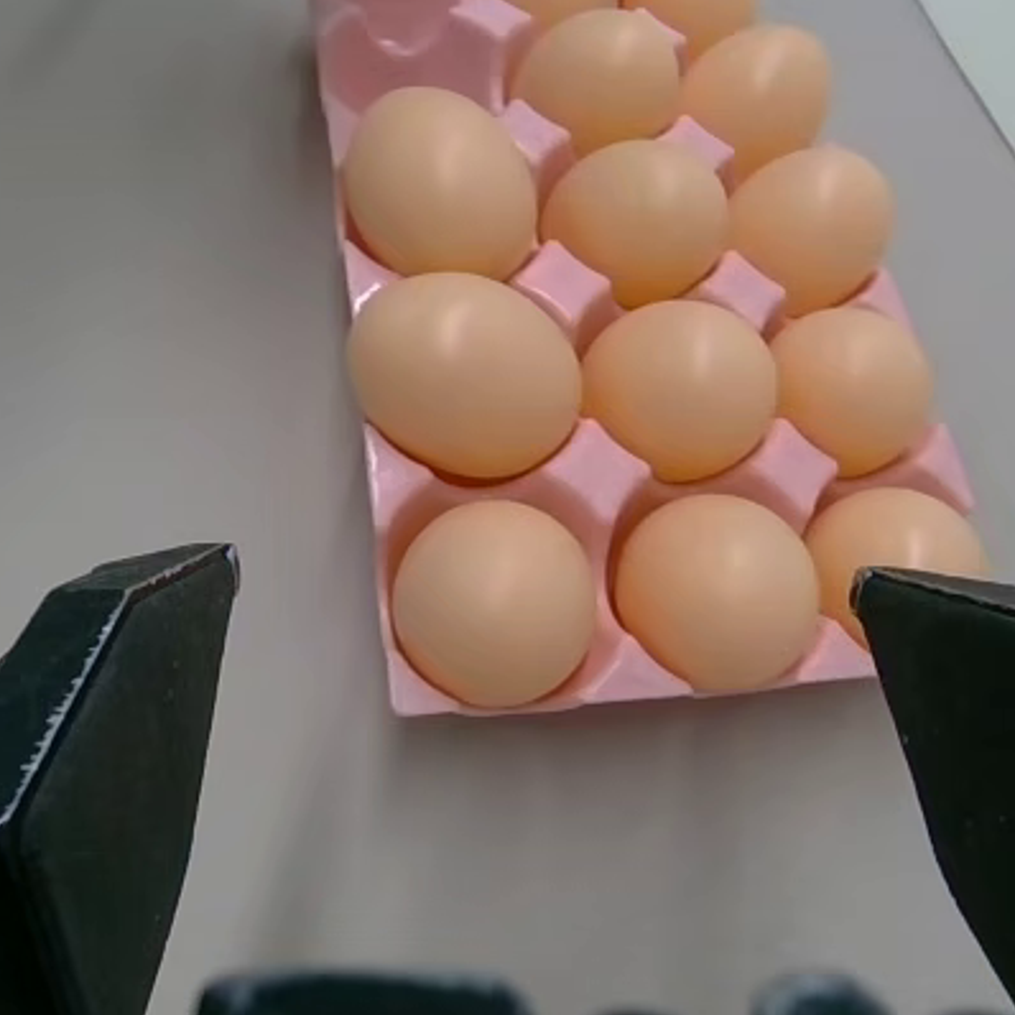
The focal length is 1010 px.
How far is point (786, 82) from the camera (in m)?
0.261
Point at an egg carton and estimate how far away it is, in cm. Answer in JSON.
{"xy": [406, 16], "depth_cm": 29.0}
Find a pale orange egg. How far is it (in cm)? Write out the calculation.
Pixel: (712, 575)
Opposite edges: (647, 518), (793, 664)
Size in pixels = sqrt((793 - 647)^2 + (664 - 518)^2) = 206 px
Actual size: about 4.0 cm
Depth = focal length * actual size / size in pixels = 1010 * 4.0 / 206 = 19.6 cm
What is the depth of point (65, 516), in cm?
21.0
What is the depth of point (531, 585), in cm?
18.1
